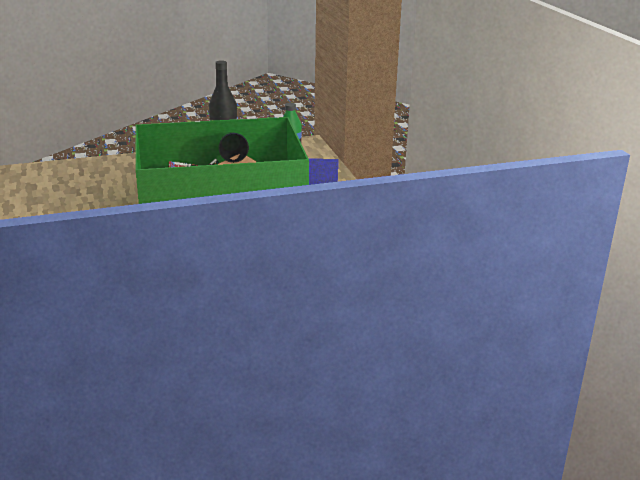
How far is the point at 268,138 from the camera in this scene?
219.6cm

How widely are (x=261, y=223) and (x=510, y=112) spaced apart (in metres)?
1.170

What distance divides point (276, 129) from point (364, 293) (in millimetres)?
1149

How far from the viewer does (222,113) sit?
7.184ft

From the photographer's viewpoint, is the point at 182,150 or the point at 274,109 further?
the point at 274,109

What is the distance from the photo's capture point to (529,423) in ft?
4.392

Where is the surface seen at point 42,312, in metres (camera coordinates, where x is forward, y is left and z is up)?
(0.982, 0.333, -0.087)

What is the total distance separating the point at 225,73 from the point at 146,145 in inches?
11.13

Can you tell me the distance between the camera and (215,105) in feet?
7.171

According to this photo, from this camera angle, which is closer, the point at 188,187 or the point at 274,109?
the point at 188,187

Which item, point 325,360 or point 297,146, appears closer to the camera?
point 325,360

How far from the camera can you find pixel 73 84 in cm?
462.4

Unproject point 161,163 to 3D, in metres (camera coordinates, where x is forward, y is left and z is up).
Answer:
(2.169, 0.421, 0.203)

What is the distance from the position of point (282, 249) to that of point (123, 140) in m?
4.010

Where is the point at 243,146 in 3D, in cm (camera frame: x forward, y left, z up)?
(211.0, 19.7, 24.1)

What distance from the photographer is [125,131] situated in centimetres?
497.8

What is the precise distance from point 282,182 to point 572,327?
34.21 inches

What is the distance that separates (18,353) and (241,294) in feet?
0.923

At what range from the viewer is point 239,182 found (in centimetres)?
191.6

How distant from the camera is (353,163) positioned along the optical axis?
380.4 centimetres

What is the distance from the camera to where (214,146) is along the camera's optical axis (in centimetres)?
217.6

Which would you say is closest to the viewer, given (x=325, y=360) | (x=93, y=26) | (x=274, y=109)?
(x=325, y=360)

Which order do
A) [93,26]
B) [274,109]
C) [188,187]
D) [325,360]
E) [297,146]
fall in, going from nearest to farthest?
[325,360]
[188,187]
[297,146]
[93,26]
[274,109]
